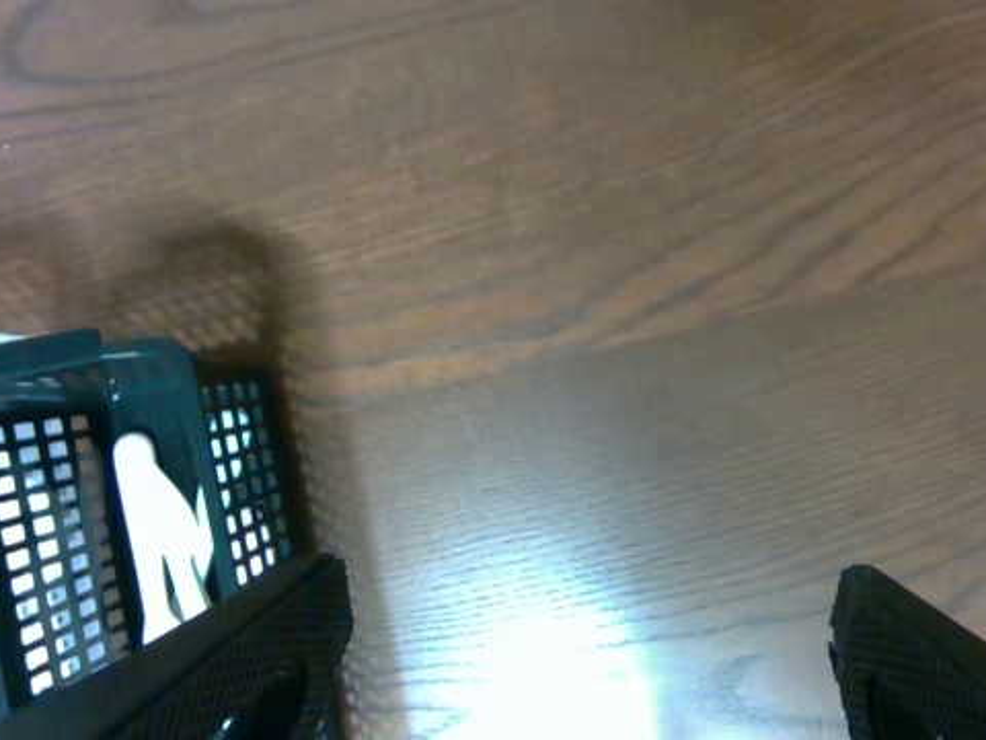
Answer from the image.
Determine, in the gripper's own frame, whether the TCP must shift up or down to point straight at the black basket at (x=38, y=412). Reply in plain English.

It's down in the gripper's frame.

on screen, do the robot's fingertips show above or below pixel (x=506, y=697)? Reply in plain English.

The robot's fingertips appear above pixel (x=506, y=697) in the photo.

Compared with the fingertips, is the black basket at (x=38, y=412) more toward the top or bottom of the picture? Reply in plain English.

The black basket at (x=38, y=412) is nearer the top of the picture than the fingertips.

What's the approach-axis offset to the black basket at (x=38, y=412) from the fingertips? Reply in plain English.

Approximately 229 millimeters.

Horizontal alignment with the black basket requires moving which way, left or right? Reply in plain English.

The black basket? left.

